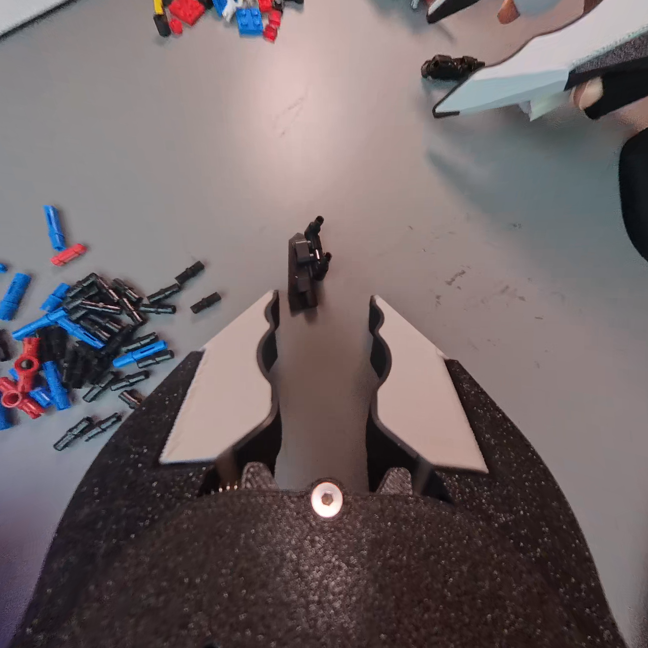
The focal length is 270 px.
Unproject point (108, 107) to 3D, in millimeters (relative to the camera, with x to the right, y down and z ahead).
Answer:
(-127, -127, 160)

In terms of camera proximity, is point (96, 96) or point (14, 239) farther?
point (96, 96)

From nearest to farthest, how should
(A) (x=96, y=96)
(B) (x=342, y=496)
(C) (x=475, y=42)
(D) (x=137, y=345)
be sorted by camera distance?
(B) (x=342, y=496), (D) (x=137, y=345), (A) (x=96, y=96), (C) (x=475, y=42)

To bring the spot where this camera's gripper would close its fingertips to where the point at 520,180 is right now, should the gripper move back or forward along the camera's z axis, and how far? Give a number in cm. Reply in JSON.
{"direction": "forward", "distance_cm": 4.1}

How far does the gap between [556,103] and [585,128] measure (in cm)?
7.1

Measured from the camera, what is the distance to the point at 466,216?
18.2 cm

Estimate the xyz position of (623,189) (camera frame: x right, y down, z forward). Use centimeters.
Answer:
(22.2, -9.9, 20.1)

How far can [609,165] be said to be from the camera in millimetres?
208

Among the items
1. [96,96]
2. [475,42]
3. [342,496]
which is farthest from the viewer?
[475,42]

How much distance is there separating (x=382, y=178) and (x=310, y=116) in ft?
0.207

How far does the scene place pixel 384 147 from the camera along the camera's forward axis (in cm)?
18.3

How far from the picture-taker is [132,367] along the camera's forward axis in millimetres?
137

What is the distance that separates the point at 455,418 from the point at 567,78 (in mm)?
182

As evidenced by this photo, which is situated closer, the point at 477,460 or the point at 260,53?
the point at 477,460

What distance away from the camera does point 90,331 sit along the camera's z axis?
5.25 inches

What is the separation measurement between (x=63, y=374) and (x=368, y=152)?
0.212 metres

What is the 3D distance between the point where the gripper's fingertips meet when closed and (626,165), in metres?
0.254

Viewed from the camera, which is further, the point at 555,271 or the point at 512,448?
the point at 555,271

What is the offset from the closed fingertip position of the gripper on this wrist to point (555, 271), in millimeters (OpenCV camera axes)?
(156, -21, 31)

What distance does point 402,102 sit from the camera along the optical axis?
192mm

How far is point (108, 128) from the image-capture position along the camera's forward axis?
6.22 inches

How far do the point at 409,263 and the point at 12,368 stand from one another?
0.691 feet

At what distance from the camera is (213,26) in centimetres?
18.1

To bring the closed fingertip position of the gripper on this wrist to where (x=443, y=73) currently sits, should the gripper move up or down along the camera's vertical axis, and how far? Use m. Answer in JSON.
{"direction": "up", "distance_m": 0.164}

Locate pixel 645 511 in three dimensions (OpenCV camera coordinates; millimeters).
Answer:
(188, 110, 160)

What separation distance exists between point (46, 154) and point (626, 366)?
371 mm

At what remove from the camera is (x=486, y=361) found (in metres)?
0.165
